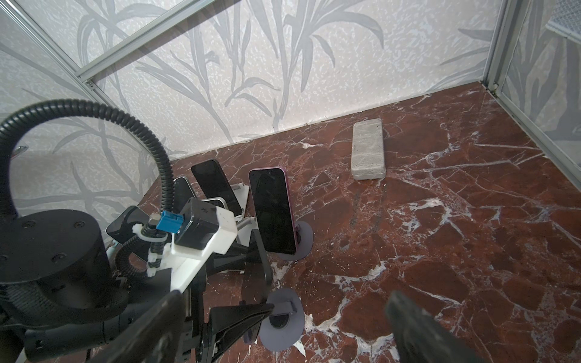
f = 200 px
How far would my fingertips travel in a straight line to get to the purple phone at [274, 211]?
It's 25.4 centimetres.
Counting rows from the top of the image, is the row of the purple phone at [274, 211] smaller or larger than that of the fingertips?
The row number is smaller for the purple phone at [274, 211].
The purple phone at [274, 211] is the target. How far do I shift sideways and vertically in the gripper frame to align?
It's 1.9 centimetres left and 10.8 centimetres down in the gripper's frame.
